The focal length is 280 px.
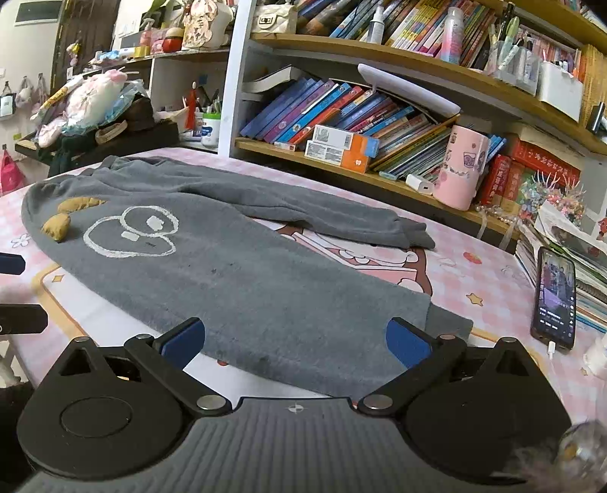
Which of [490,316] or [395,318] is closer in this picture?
[395,318]

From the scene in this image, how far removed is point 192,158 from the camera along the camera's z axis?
622mm

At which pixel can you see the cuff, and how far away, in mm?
(450, 322), 206 mm

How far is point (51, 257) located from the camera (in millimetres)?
221

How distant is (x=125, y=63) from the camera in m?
0.759

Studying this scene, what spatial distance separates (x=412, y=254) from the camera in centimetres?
37.0

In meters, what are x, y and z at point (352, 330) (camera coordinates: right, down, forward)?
(0.046, 0.060, 0.212)

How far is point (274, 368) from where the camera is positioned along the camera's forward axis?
0.173 m

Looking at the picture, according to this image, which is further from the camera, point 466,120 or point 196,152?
point 196,152

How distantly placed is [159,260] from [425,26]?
683mm

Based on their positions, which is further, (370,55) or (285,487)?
(370,55)

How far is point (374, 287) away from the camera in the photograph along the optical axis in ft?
0.787

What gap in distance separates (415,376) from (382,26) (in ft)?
2.207

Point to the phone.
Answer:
(554, 300)

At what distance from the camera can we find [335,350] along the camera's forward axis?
0.632 feet

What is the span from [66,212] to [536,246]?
69.1 cm

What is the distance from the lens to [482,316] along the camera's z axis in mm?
266

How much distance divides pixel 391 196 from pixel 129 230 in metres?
0.511

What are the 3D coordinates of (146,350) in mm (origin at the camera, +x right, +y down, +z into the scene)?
(-46, 31, 76)
